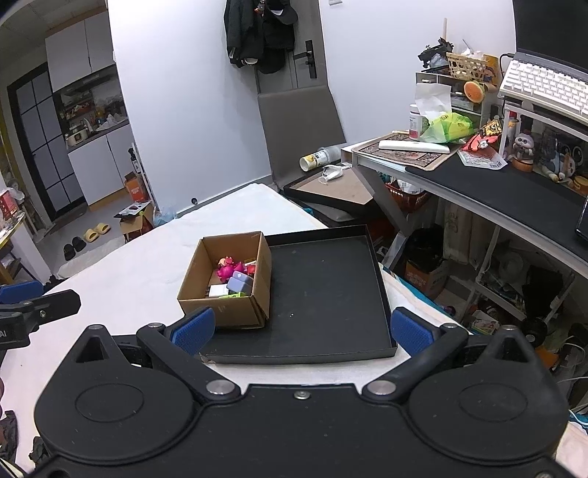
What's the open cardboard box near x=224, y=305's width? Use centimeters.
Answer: Around 17.6 centimeters across.
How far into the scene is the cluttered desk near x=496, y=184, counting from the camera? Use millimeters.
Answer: I'd estimate 407 millimeters.
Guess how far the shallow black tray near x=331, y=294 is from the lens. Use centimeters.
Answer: Around 54.9 centimeters.
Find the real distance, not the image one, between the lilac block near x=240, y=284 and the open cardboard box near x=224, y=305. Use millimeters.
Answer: 87 millimeters or so.
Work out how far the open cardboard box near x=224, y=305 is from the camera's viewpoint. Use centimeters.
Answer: Depth: 46.0 centimeters.
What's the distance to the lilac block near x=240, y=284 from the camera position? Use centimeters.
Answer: About 54.2 centimeters.
